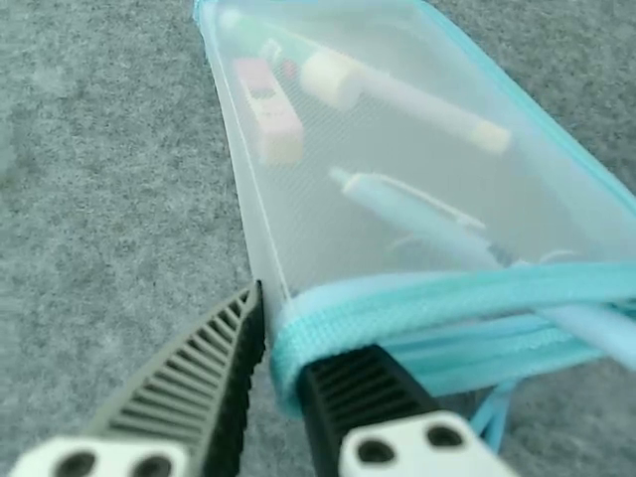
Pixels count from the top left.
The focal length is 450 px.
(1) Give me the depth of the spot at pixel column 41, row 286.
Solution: Roughly 18.5 cm.
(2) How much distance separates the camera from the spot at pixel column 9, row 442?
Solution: Roughly 16.6 cm.
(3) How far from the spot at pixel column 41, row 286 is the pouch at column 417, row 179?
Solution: Roughly 16.5 cm.
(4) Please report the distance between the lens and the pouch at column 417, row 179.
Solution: Roughly 19.8 cm.
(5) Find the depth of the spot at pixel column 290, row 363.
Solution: Roughly 10.1 cm.
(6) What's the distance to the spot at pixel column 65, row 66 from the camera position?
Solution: Roughly 21.9 cm.
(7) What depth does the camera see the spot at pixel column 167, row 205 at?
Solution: Roughly 19.8 cm.
